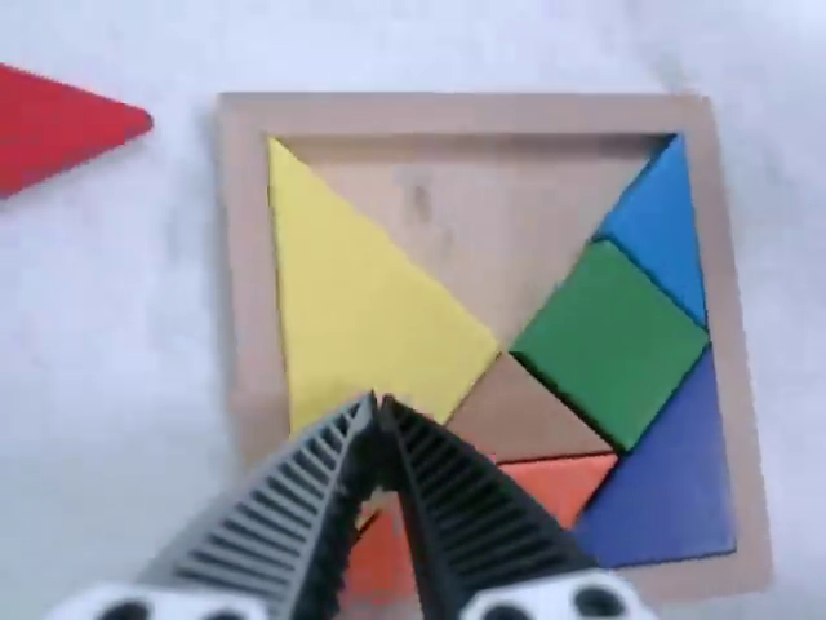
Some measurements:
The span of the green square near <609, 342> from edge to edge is 3.7cm.
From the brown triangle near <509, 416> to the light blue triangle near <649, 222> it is 5.9cm.
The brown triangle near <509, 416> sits 13.5cm from the camera.
